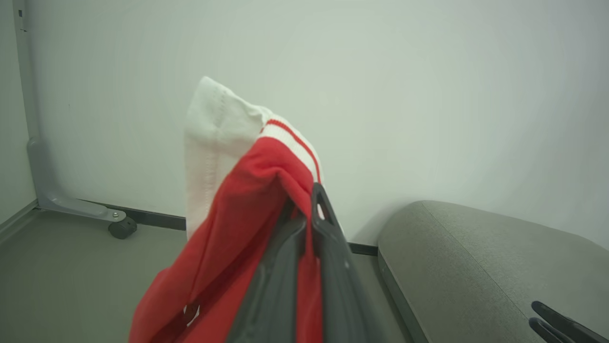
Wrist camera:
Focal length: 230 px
Prompt: What is the Euclidean distance between point 259,24 and point 368,178, in centimeters?
Response: 49.8

Prompt: How much distance separates the camera from point 259,24, in centimeters?
Response: 48.2

Prompt: Need the farther of point 357,46 and point 368,178 from the camera.
Response: point 368,178

